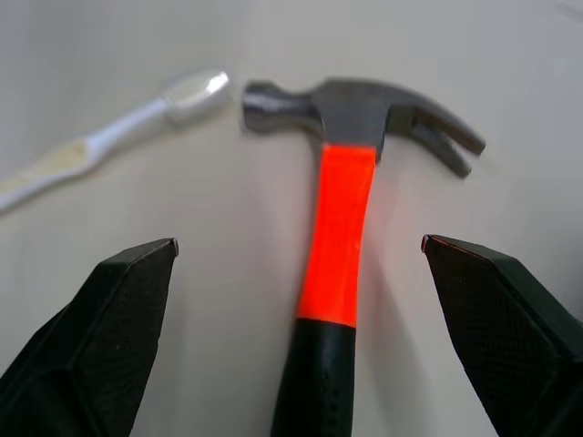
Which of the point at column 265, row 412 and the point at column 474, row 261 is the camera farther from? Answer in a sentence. The point at column 265, row 412 lies farther out.
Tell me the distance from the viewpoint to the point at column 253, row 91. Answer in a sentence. I'd say 0.142 m.
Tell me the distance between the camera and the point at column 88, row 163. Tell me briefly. Looks like 0.138 m.
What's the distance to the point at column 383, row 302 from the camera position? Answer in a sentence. I'd estimate 0.120 m.
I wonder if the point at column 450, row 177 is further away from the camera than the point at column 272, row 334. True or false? True.
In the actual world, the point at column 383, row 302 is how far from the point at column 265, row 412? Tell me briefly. roughly 0.051 m
